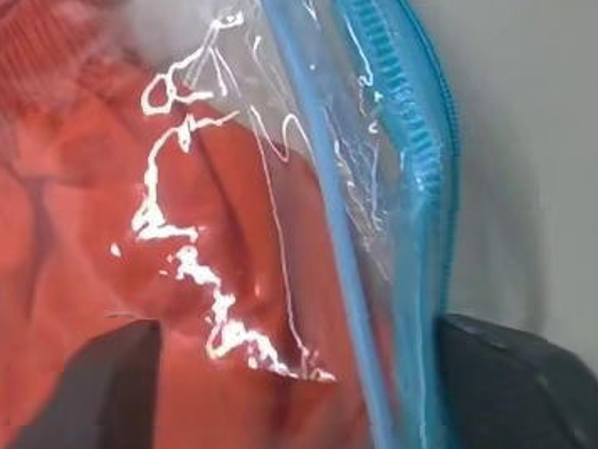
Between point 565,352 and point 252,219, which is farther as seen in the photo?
point 252,219

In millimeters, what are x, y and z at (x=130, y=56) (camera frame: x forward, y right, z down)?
(159, -40, -40)

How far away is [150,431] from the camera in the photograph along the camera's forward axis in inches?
3.29

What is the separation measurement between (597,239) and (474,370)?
2.54 inches

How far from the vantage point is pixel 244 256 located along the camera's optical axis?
4.79 inches

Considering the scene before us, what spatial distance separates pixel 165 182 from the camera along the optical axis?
0.437ft

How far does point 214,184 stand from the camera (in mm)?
129

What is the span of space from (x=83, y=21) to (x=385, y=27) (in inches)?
2.96

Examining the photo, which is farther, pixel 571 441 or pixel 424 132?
pixel 424 132

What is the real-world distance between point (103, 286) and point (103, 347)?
0.165 feet

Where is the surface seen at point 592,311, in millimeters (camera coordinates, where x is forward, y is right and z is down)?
(133, 56, 17)

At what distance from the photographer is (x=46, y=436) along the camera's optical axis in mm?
63

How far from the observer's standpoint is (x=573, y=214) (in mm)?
141

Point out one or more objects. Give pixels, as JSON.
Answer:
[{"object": "clear plastic pouch", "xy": [225, 258]}]

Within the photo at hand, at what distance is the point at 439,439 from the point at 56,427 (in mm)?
56

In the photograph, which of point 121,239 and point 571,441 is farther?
point 121,239

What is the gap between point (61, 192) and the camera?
144mm

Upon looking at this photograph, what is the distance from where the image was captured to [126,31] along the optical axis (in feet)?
0.541
